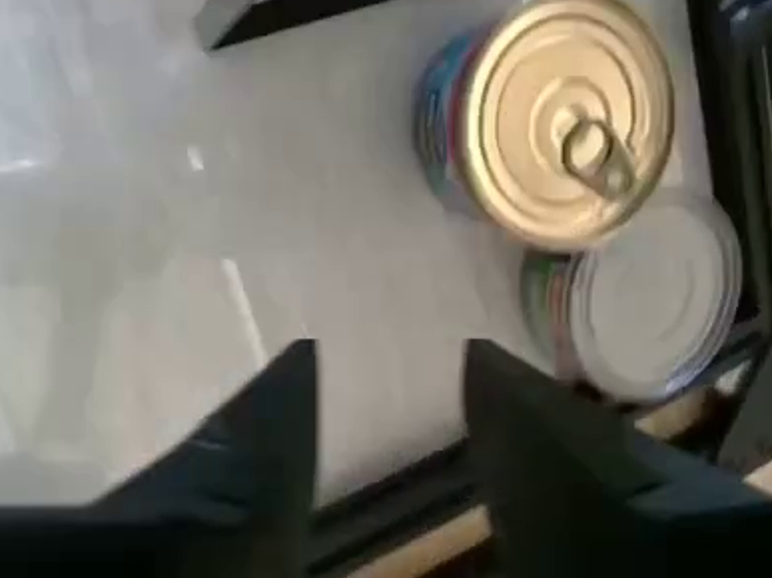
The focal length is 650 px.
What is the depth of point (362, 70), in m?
0.24
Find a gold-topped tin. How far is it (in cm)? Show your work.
Pixel: (567, 128)
Edges: (481, 203), (650, 34)
Size in pixels = √((650 − 481)² + (203 − 34)²) = 239 px
True size ≈ 8.3 cm
Depth = focal length × true size ÷ size in pixels = 650 × 8.3 ÷ 239 = 22.6 cm
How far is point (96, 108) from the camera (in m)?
0.21
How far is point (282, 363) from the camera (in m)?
0.09
